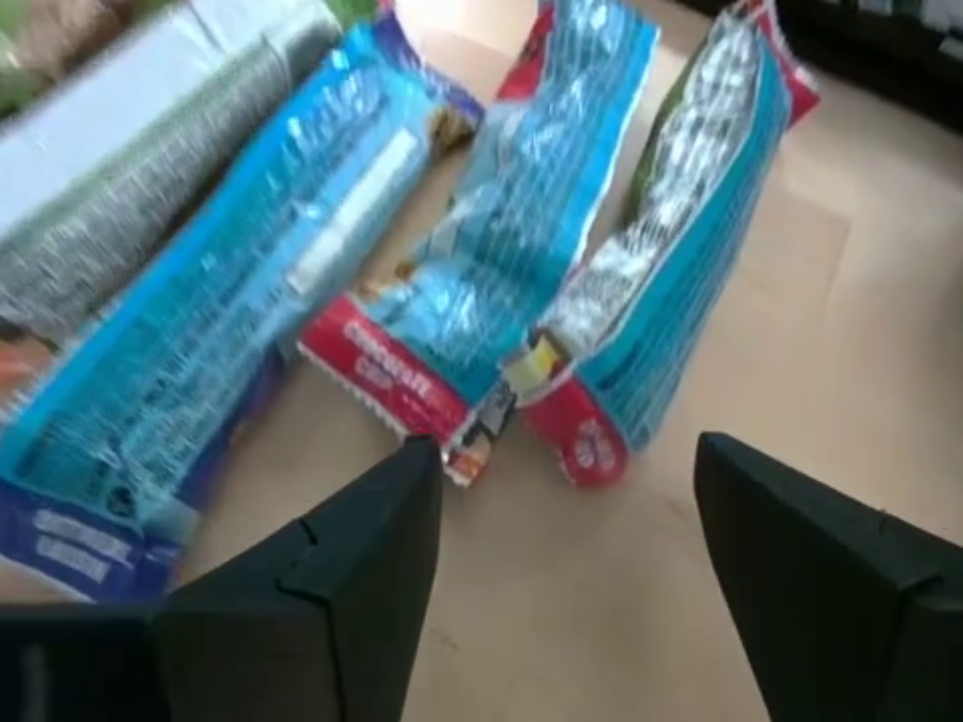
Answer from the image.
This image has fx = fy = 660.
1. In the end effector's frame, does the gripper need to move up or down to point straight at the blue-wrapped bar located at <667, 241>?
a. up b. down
a.
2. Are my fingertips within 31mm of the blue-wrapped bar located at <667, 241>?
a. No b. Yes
a.
